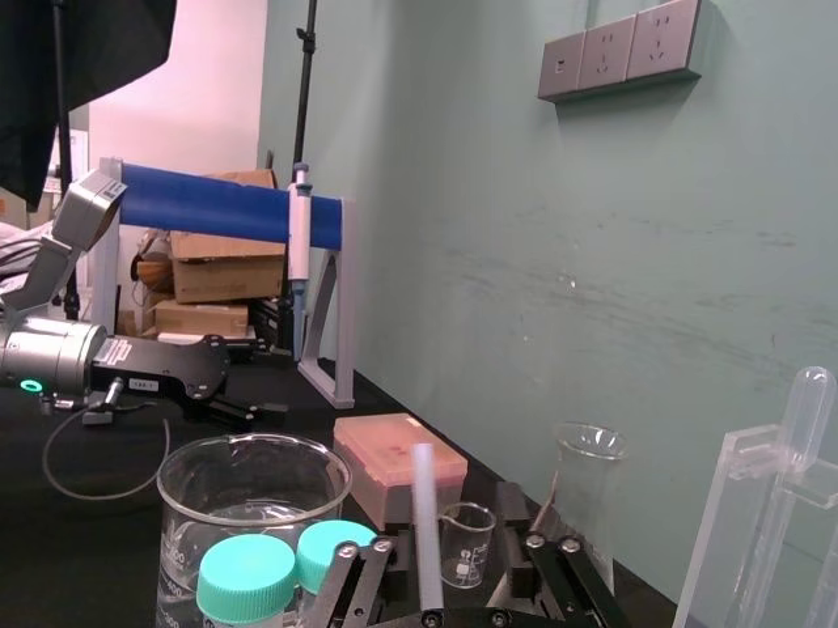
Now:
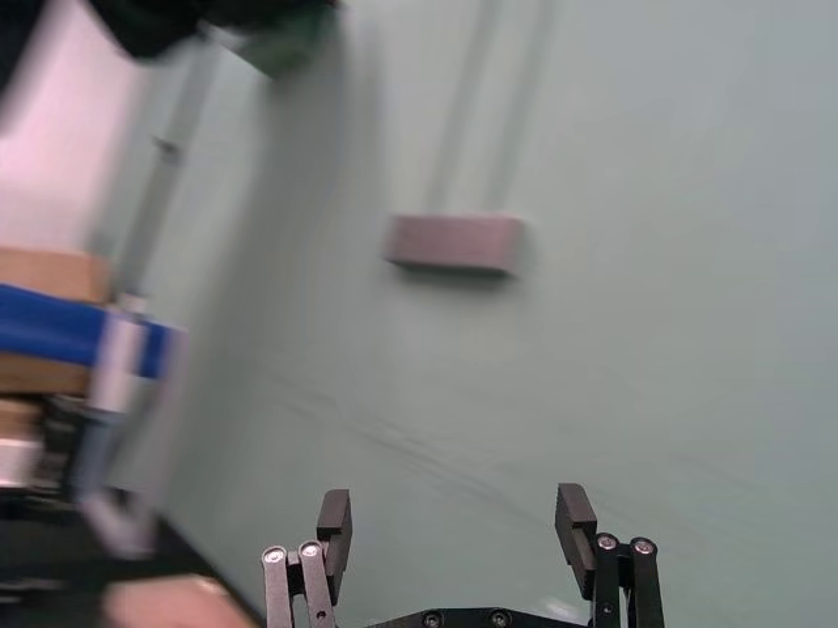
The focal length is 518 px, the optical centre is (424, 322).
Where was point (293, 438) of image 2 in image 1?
[472, 303]
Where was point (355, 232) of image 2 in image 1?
[503, 77]
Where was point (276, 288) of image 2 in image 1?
[433, 160]
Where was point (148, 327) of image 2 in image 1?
[324, 201]
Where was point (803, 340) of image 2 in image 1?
out of view
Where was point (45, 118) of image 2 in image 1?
[205, 52]
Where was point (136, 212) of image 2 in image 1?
[295, 122]
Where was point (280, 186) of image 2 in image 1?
[419, 52]
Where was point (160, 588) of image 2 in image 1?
[373, 418]
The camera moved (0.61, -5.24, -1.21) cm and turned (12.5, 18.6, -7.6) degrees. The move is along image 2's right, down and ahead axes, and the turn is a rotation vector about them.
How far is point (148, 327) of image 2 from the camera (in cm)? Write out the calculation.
Same point in image 1: (324, 201)
Lens distortion: small
With the camera's turn undone = (324, 201) rotated by (-12.5, -18.6, 7.6) degrees = (149, 284)
Disparity in y = 284 − 327 = -43 px
Pixels from centre = 284 − 322 = -38 px
Depth = (focal length × move down − pixels from centre × move ahead) ÷ disparity = (518 × (-5.24) − (-38) × (-1.21)) ÷ (-43) = (-2714.32 − 45.98) ÷ (-43) = -2760.3 ÷ (-43) = 64.2 cm
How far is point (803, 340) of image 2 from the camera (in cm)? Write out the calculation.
Same point in image 1: out of view, so can't triangulate
Depth ≈ 54.0 cm
